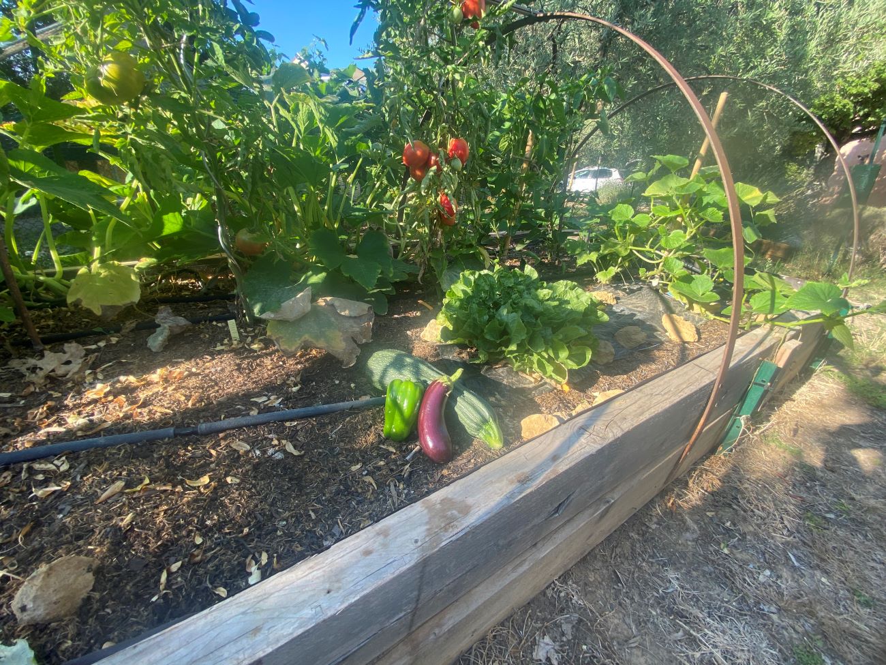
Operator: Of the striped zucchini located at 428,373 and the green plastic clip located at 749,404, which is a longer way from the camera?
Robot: The green plastic clip.
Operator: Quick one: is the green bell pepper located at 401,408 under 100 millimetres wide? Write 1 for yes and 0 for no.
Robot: 1
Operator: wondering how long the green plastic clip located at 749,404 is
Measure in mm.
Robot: Around 266 millimetres.
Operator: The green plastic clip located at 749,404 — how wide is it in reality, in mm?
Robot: Around 48 millimetres.
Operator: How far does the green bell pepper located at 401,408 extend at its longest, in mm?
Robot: Around 115 millimetres.
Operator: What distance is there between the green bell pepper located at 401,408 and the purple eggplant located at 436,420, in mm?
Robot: Around 70 millimetres.
